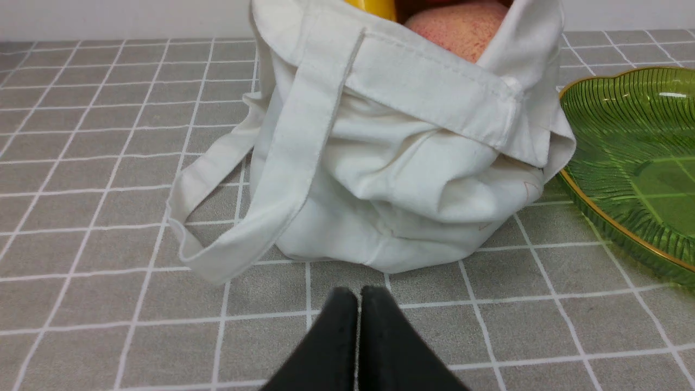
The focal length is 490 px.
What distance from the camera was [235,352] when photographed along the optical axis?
27.2 cm

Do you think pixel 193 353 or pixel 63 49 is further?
pixel 63 49

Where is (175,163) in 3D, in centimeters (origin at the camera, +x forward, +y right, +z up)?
(39.2, -13.9, 3.1)

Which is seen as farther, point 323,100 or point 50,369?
point 50,369

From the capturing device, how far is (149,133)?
422mm

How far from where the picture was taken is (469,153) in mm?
224

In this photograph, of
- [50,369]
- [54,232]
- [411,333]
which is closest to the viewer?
[411,333]

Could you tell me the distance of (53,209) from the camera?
0.351m

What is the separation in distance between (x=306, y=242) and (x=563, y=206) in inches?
8.12

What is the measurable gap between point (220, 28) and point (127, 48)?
10.2 cm

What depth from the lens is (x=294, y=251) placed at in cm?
27.0

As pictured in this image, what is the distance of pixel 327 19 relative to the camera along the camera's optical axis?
20.9 centimetres

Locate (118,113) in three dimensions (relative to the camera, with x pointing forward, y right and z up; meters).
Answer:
(0.443, -0.207, 0.080)

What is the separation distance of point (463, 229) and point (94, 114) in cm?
35.2

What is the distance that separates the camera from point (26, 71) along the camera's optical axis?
0.494m

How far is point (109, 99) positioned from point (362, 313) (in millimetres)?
440

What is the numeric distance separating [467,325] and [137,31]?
1.586ft

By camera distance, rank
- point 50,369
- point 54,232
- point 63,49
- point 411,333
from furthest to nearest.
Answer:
point 63,49, point 54,232, point 50,369, point 411,333

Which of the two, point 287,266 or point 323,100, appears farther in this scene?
point 287,266

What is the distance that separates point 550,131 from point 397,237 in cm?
11.2

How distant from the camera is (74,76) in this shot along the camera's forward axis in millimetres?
491

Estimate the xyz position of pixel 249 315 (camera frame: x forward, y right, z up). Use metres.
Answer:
(0.289, -0.059, -0.067)

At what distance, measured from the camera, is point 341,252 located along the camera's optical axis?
0.277m
